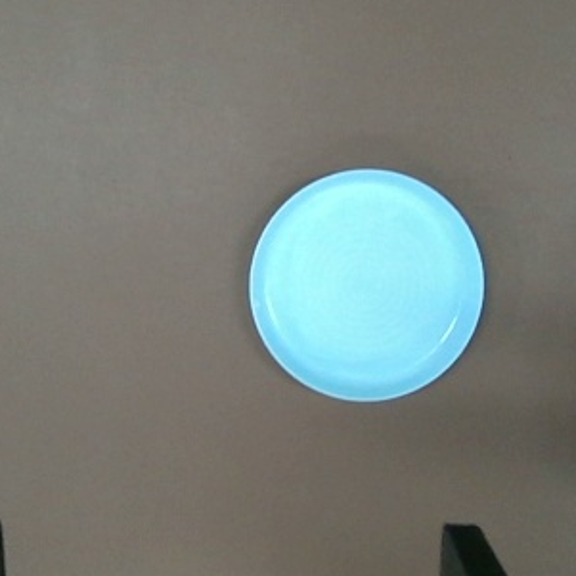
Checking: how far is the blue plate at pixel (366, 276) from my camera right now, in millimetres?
604 mm, roughly.
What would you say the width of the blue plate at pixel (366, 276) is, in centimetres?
About 18.5 cm across.
